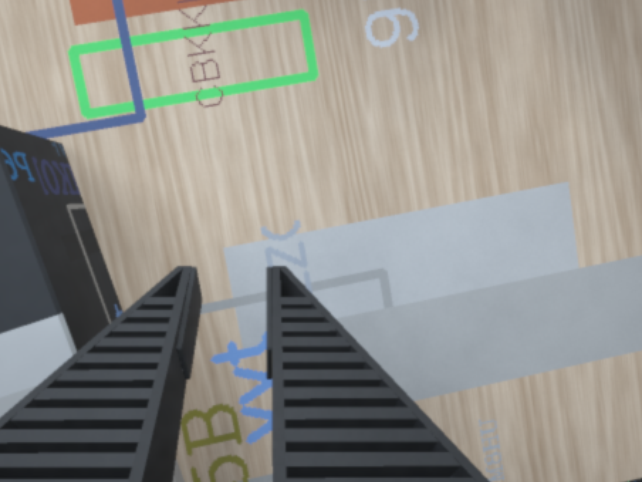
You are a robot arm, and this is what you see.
The camera is separated from pixel (91, 100) by 11.8cm.
Seen from the camera, pixel (595, 350) lies at a depth of 16.4cm.
The camera depth at pixel (350, 118) is 13.6cm.
The offset in depth of pixel (558, 186) relative to pixel (219, 219) is 2.3cm.
Pixel (595, 350) and pixel (543, 17) are 12.2cm apart.
